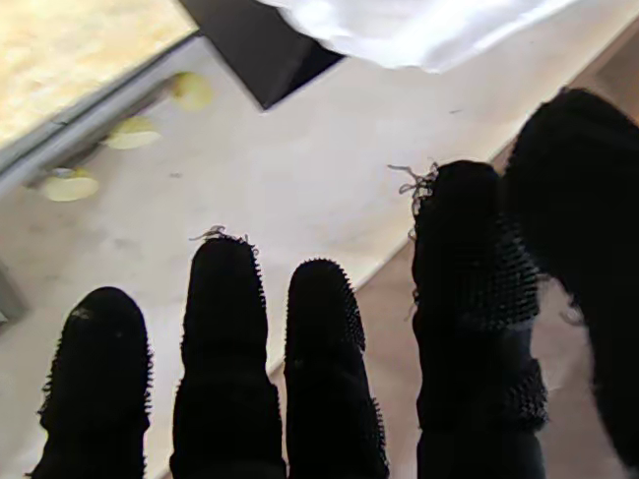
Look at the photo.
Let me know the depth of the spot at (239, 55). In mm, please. Approximately 337 millimetres
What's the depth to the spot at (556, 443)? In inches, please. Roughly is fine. Approximately 22 inches
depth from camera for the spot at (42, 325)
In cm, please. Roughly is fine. Approximately 52 centimetres
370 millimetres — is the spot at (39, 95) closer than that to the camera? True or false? False
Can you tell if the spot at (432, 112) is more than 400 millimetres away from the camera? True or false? True
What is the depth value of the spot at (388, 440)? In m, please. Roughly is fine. Approximately 0.53 metres
